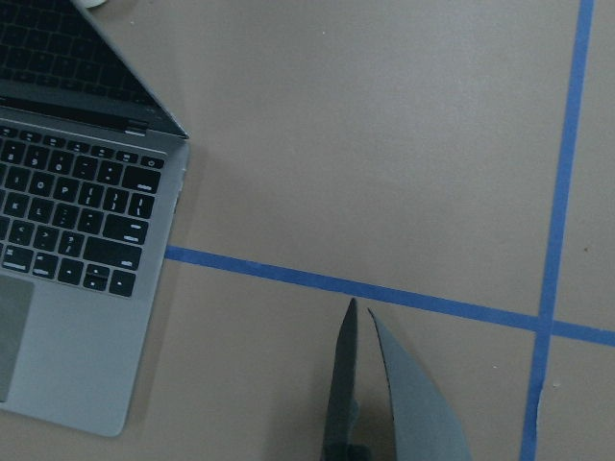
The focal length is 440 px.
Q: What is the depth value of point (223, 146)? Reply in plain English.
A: About 32.7 cm from the camera.
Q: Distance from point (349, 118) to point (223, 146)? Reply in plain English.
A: roughly 9.5 cm
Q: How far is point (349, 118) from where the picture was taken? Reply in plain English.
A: 32.5 cm, roughly.
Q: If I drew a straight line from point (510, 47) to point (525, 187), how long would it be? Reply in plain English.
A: 10.5 cm or so.
